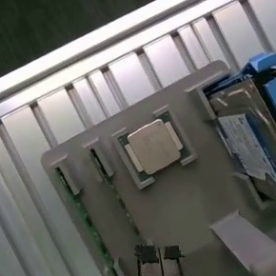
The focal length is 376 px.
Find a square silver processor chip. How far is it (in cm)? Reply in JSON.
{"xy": [152, 144], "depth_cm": 35.7}
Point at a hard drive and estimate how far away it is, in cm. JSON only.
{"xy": [255, 149], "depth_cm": 28.4}
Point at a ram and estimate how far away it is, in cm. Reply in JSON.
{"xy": [85, 220], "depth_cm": 34.7}
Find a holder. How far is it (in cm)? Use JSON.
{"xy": [204, 205], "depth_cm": 37.0}
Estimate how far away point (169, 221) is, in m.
0.368
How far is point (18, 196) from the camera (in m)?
0.374
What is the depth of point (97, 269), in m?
0.369
